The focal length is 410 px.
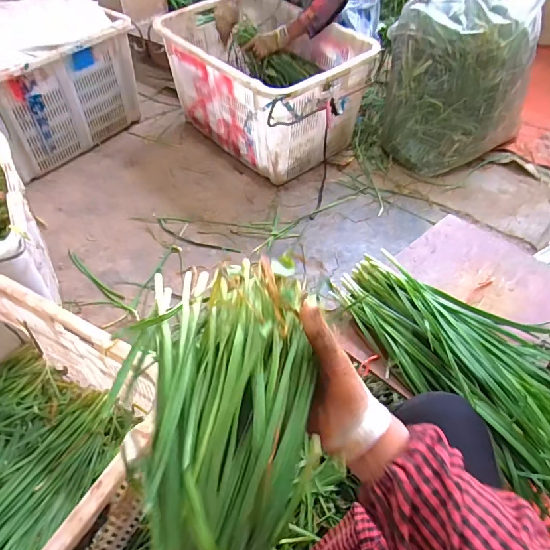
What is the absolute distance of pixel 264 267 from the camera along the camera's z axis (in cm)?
33.8

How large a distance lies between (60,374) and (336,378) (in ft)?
2.322

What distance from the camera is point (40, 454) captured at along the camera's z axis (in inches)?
27.33

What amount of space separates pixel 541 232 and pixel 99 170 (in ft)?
5.052

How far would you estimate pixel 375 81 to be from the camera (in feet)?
6.194

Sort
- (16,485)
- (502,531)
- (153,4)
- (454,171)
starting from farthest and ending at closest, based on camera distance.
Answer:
(153,4) > (454,171) > (16,485) > (502,531)

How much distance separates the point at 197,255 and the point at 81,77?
76.1 centimetres

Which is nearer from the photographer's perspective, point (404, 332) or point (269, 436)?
point (269, 436)

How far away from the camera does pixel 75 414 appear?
29.53 inches

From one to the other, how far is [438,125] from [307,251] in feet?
2.097

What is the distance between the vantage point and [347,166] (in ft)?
5.017

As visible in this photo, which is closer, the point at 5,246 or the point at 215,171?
the point at 5,246

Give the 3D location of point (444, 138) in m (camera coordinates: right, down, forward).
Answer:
(0.574, -0.459, 1.408)

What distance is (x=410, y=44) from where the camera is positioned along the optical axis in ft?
4.517

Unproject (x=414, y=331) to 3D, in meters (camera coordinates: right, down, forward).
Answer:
(0.224, 0.092, 0.645)

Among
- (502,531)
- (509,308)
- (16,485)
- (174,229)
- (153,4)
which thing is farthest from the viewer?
(153,4)

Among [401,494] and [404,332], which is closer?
[401,494]

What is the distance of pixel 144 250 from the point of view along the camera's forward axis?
1266 mm

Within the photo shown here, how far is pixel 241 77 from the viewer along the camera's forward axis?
121.1 centimetres

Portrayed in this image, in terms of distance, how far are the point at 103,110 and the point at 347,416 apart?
1.598 metres

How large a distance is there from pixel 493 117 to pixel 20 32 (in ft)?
5.040

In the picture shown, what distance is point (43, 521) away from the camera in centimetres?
62.1

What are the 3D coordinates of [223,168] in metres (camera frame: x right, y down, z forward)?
(-0.192, -0.397, 1.564)
